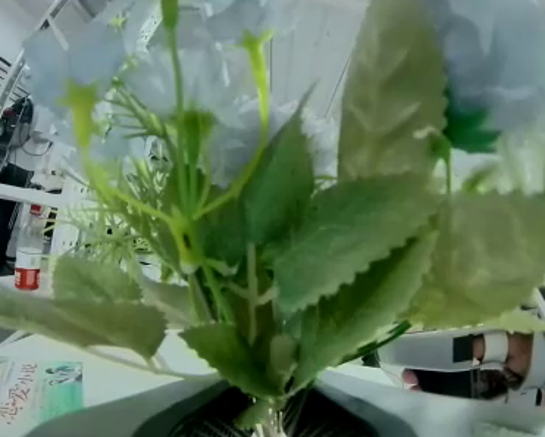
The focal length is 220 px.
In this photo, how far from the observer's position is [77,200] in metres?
0.38

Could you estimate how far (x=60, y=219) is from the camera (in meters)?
0.36

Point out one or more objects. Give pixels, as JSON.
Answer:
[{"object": "leaves", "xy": [284, 243]}]

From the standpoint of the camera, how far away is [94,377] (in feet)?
0.73

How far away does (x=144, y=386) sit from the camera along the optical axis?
0.839ft

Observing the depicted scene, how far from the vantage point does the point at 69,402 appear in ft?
0.51

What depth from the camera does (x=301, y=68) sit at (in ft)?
6.89

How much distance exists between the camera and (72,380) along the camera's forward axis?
18.8 cm
